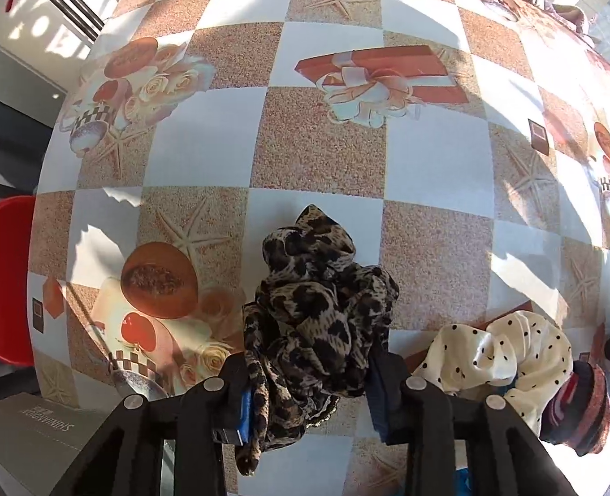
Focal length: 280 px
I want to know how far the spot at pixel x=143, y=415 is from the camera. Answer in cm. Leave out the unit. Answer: 5.8
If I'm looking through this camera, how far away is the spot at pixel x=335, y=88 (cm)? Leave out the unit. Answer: 13.3
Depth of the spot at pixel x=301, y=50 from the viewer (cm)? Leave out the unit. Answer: 13.5
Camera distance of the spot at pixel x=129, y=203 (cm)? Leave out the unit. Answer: 13.5
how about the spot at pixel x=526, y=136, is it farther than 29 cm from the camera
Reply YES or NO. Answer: NO.
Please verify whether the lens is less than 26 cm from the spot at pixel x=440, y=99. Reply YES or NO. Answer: YES.
